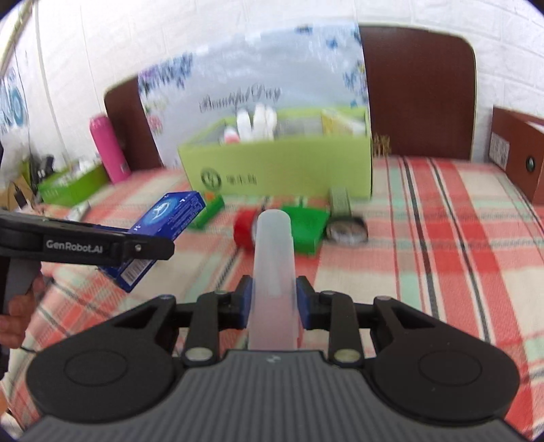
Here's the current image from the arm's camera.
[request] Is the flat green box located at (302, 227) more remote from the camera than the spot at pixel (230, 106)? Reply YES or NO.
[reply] NO
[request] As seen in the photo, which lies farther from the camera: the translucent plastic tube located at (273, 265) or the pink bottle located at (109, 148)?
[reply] the pink bottle
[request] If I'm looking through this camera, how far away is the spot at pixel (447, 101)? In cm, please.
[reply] 33 cm
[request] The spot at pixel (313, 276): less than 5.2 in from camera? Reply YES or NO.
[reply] NO
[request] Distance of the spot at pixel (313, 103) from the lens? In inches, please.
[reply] 16 in
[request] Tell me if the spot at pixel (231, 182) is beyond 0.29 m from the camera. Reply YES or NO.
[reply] YES
